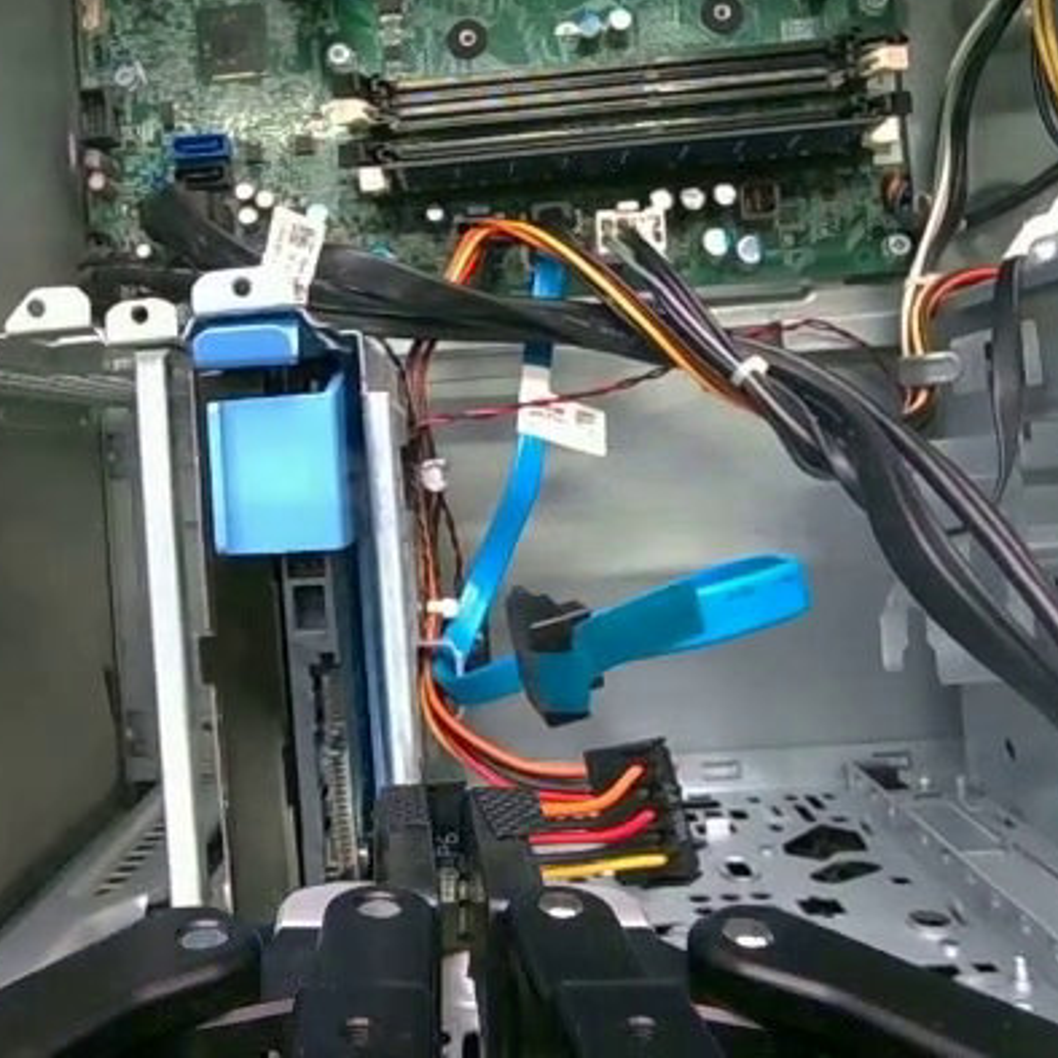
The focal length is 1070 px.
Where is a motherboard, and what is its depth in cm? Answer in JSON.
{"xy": [409, 4], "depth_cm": 32.1}
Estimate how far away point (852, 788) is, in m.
0.300
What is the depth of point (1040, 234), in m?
0.236
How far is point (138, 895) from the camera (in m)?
0.223
